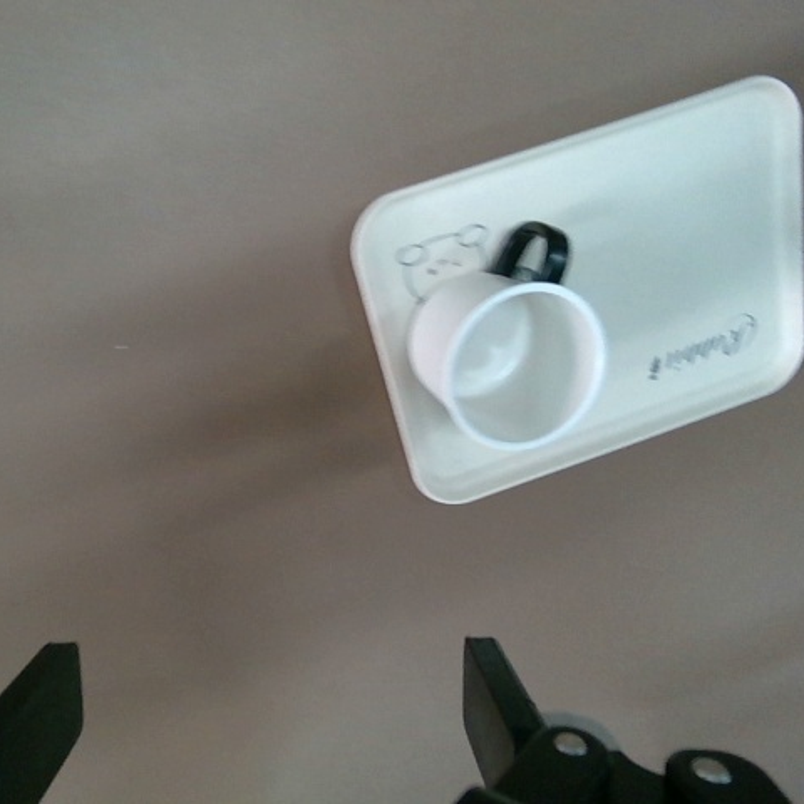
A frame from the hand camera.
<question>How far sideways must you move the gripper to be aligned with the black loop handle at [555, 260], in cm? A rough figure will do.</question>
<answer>Right 16 centimeters</answer>
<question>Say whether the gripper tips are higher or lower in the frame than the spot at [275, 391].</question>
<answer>Lower</answer>
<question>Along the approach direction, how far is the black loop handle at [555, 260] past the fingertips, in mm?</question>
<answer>Roughly 254 millimeters</answer>
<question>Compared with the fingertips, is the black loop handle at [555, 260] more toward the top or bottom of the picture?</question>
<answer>Top</answer>
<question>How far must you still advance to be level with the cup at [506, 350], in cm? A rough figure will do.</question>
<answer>Roughly 29 centimeters</answer>
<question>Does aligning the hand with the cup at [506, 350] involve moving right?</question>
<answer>Yes</answer>
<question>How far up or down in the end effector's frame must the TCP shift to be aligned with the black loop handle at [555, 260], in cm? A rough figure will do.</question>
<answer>Up 13 centimeters</answer>
